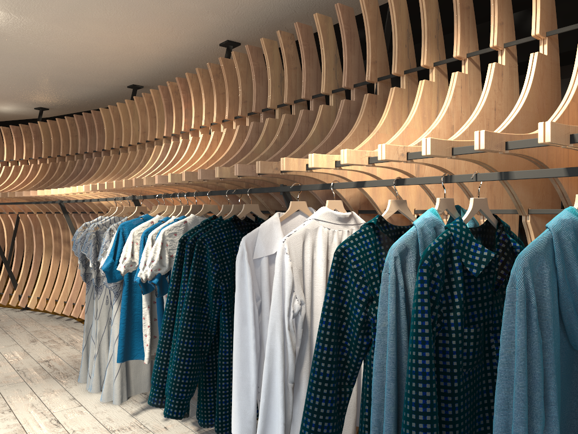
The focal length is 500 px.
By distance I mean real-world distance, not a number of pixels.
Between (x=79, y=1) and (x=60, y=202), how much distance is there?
2.35 m

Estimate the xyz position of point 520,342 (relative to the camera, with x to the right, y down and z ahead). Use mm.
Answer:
(544, 316, 1178)

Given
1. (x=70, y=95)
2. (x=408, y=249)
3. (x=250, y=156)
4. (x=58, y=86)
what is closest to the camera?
(x=408, y=249)

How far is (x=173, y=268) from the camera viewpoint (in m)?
2.53

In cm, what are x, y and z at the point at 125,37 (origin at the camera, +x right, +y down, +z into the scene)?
(-137, -143, 419)

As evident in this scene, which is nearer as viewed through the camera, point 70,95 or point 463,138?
point 463,138

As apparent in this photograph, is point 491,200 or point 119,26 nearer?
point 491,200

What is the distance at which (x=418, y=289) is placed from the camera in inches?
54.8

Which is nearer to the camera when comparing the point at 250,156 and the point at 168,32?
the point at 250,156

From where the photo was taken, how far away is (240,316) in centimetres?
208

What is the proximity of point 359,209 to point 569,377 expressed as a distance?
1451 mm

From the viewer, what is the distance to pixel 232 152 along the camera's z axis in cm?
371

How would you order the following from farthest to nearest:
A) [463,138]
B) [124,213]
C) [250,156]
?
[124,213] → [250,156] → [463,138]

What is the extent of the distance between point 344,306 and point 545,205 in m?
1.02

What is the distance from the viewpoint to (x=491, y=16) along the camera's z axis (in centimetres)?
221

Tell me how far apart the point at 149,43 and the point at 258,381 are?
3.27 meters

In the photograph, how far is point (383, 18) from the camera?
13.6 ft

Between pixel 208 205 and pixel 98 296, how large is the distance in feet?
4.71

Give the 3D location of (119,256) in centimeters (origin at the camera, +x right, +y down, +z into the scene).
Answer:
(-106, 30, 314)

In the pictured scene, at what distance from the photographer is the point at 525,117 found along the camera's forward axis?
77.8 inches

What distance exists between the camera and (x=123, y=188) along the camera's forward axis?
3.75 meters

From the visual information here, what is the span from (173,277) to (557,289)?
5.80 feet

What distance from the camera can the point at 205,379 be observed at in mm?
2529
